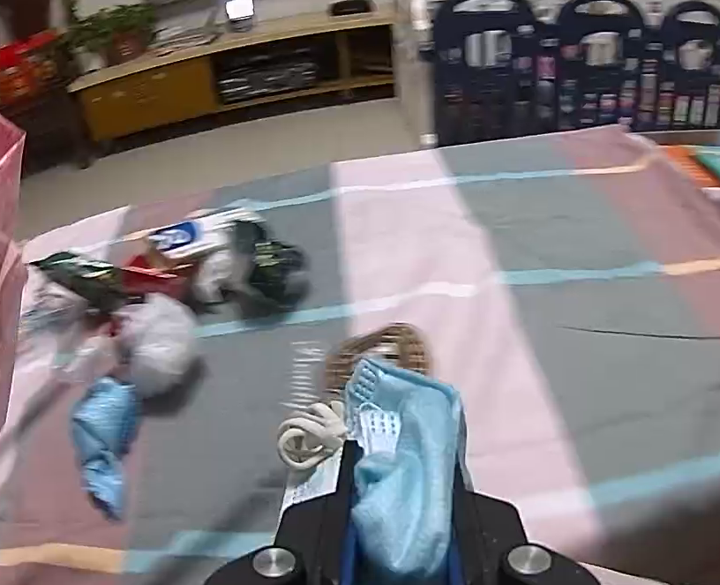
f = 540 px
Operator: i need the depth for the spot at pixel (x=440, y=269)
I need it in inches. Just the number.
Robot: 18.6
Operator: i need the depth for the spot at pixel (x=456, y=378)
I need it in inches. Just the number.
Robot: 14.5
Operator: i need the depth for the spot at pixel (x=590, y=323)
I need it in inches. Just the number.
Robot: 15.5
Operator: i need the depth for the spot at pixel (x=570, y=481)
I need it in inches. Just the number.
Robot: 11.4
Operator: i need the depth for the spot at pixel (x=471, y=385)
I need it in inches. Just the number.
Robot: 14.2
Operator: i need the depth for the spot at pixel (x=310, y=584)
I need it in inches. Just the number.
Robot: 2.8
